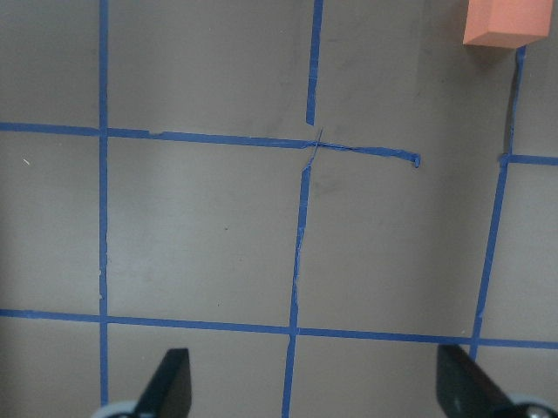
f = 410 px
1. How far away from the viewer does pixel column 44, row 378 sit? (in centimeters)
Relative to the camera, pixel column 44, row 378 sits at a depth of 53.3 centimeters.
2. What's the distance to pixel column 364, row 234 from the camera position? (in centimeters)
The distance between the lens and pixel column 364, row 234 is 50.1 centimeters.
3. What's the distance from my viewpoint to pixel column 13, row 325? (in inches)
The z-distance from the camera to pixel column 13, row 325 is 20.5 inches.
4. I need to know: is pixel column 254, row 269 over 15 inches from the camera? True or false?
true
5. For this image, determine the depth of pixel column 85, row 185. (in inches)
In this image, the depth of pixel column 85, row 185 is roughly 19.3 inches.
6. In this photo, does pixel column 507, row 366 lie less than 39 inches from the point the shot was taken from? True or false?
true
